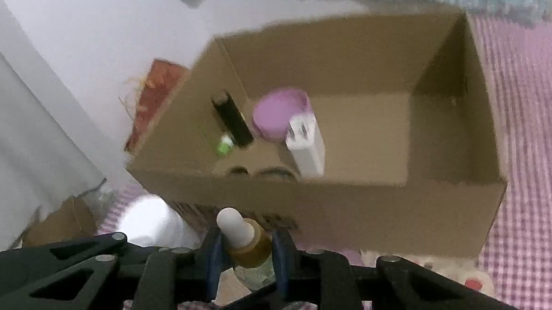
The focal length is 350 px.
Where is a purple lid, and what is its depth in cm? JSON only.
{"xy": [277, 107], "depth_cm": 42.8}
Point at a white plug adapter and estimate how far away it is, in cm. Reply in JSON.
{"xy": [305, 145], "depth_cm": 32.9}
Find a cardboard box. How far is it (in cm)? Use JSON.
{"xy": [401, 99], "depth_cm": 38.2}
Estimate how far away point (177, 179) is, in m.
0.286
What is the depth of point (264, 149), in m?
0.414
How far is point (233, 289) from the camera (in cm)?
26.9
